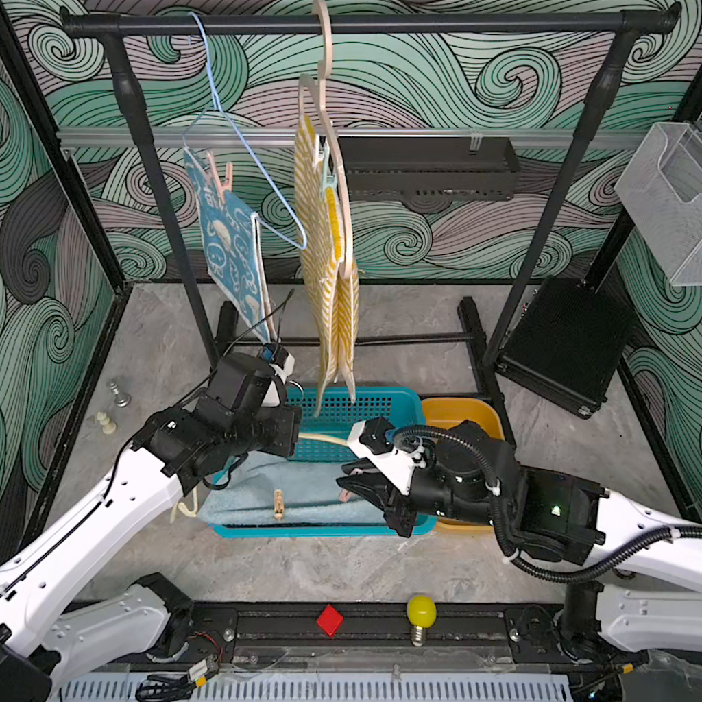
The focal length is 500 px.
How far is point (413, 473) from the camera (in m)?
0.575
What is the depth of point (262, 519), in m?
0.771
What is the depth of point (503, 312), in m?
0.914
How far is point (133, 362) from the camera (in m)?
1.091
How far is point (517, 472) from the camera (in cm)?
51.1
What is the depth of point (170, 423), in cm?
52.8
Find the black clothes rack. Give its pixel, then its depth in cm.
(493, 344), 97.6 cm
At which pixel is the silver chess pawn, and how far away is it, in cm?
(123, 400), 100.4 cm
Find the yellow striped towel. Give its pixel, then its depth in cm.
(334, 295), 63.2 cm
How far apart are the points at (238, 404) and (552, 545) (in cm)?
35.3
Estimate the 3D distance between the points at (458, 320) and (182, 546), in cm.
74.1
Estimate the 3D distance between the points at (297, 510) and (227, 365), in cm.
32.4
